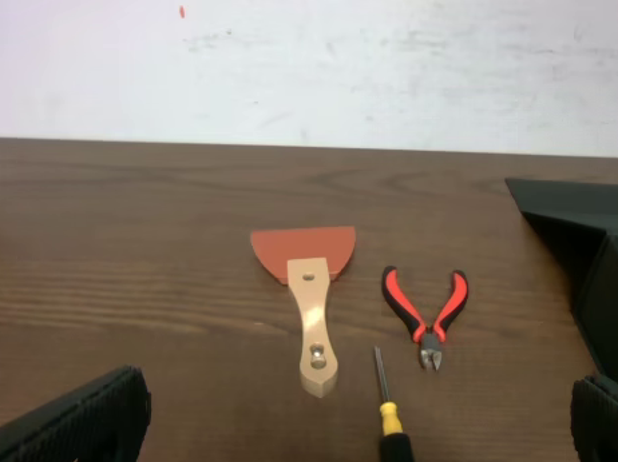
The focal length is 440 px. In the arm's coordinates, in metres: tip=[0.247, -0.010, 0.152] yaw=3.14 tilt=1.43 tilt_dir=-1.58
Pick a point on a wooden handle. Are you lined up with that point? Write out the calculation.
Wooden handle: at (309, 301)
Spot straight below the gripper: below the image
Gap right in the image ≈ -0.034 m
Gap up in the image ≈ 0.192 m
Image right, in the arm's axes = (cos(yaw), sin(yaw)) = (cos(3.14), sin(3.14)) = (-1.000, 0.002)
Image up, in the arm's axes = (-sin(yaw), cos(yaw)) = (-0.002, -1.000)
Move = gap right × image right + gap up × image up = -0.034 × (-1.000, 0.002) + 0.192 × (-0.002, -1.000) = (0.034, -0.192) m
Goal = tip + move = (0.247, -0.010) + (0.034, -0.192) = (0.281, -0.202) m
Length of the move = √(0.034² + (-0.192)²) = 0.195 m
Lined up (within 0.02 m)? 0.195 ≥ 0.02, so no
